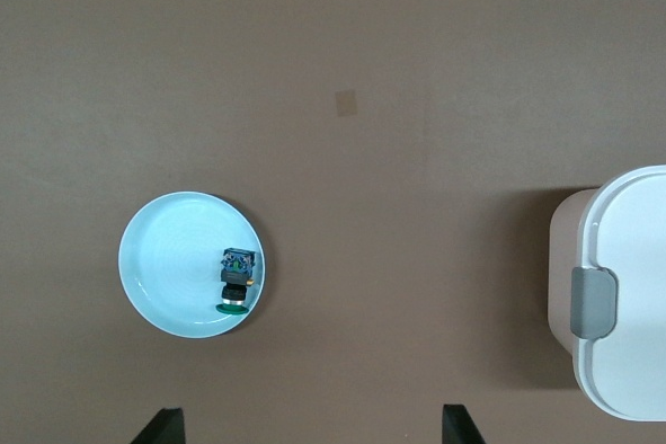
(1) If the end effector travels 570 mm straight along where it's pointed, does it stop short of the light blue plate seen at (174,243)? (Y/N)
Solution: N
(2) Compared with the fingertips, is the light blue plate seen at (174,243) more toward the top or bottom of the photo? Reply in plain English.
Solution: The light blue plate seen at (174,243) is closer to the top edge than the fingertips.
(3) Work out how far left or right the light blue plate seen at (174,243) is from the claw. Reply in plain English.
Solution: Taken left-right from the claw, the light blue plate seen at (174,243) is located 20.5 cm to the left.
